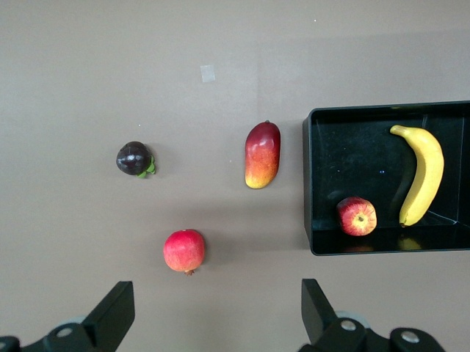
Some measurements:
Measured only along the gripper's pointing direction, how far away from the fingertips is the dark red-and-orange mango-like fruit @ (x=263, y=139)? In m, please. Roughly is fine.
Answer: 0.33
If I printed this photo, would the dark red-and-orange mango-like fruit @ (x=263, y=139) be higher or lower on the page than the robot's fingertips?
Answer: higher
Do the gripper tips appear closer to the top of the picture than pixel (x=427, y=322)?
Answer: yes
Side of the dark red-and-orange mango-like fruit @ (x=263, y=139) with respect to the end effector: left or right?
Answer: right
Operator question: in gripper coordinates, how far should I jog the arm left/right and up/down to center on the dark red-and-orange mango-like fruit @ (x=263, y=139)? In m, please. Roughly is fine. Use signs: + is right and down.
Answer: 0.05, -0.10
